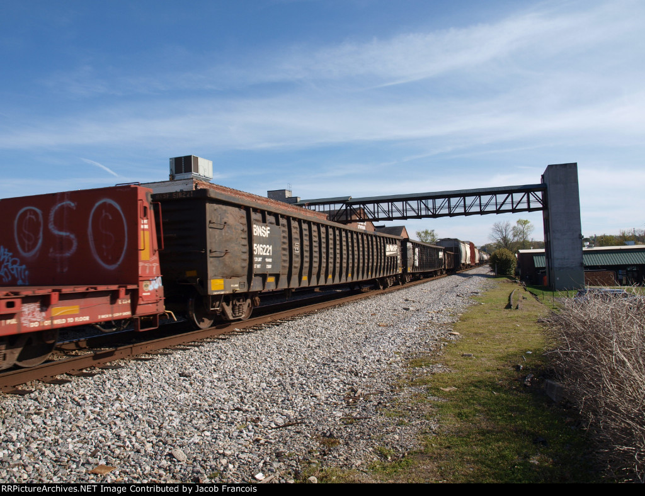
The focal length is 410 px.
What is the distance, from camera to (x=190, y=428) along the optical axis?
4.44 m

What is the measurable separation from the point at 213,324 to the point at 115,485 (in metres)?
7.69

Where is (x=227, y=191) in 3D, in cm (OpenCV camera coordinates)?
(-723, -430, 3095)

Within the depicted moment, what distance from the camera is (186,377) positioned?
6223mm

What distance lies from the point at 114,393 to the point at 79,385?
0.65m

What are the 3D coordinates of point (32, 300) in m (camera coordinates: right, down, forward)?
(-3.83, 0.69, 5.35)

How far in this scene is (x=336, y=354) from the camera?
7.87 m

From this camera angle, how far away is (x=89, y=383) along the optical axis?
5.78 m

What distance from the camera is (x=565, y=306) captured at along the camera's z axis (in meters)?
6.27

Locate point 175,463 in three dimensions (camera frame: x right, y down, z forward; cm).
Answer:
(-135, 198, 372)

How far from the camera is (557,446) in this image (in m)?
4.00

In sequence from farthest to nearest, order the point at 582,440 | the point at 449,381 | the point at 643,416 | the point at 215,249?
the point at 215,249, the point at 449,381, the point at 582,440, the point at 643,416

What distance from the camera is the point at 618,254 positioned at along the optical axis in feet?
136

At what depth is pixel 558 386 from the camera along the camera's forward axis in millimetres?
5180

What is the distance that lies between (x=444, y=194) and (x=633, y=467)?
40045mm

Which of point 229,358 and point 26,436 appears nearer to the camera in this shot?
point 26,436

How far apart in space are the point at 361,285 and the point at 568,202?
72.7 ft

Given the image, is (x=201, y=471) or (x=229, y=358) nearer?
(x=201, y=471)

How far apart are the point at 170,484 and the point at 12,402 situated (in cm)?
304

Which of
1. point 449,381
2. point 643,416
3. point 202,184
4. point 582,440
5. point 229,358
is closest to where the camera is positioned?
point 643,416

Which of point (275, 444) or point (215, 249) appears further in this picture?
point (215, 249)

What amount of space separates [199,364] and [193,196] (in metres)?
3.64

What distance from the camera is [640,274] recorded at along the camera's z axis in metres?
38.3
